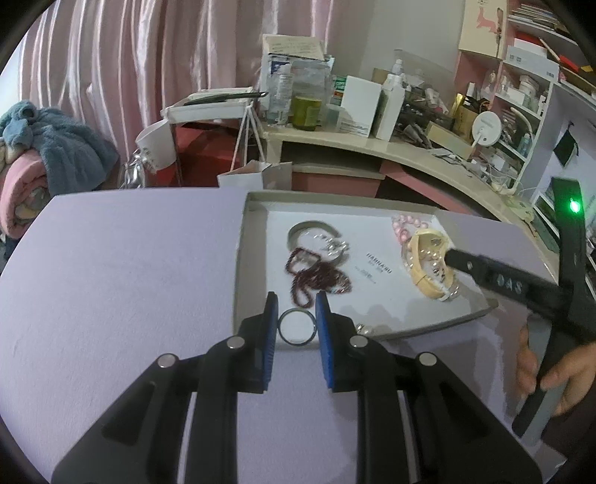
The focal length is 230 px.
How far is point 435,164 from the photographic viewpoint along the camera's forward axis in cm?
61.8

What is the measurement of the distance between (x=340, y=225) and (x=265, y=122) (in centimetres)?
46.0

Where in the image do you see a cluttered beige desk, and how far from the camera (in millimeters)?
(409, 156), 608 millimeters

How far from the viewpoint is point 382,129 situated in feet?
2.101

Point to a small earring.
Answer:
(363,329)

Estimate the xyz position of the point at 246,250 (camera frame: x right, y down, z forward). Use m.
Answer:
(-0.054, 0.007, 0.240)

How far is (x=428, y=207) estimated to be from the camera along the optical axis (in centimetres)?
31.9

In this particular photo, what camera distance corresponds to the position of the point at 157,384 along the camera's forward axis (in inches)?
1.96

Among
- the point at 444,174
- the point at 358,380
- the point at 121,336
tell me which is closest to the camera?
the point at 358,380

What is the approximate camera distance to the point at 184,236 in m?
0.245

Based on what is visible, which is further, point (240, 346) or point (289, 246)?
point (289, 246)

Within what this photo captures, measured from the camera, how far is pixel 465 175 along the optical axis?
2.019ft

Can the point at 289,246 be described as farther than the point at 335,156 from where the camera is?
No

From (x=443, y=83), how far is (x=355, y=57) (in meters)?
0.458

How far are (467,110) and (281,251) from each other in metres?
1.083

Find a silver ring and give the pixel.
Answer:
[298,327]

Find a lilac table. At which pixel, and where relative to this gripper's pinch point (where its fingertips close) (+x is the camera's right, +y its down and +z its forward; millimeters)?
(111, 267), offset (-210, -7, 66)

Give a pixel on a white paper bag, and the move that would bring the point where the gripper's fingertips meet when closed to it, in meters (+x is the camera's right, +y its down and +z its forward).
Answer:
(257, 174), offset (-0.092, -0.195, 0.386)

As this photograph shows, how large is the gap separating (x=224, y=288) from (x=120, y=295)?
11.5 cm

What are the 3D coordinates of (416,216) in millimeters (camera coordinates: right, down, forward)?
(184, -41, 318)

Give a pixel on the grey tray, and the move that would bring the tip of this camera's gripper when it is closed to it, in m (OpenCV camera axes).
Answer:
(240,260), offset (-0.052, -0.018, 0.077)

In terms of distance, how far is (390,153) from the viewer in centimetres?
59.0

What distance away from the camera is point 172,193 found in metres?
0.303
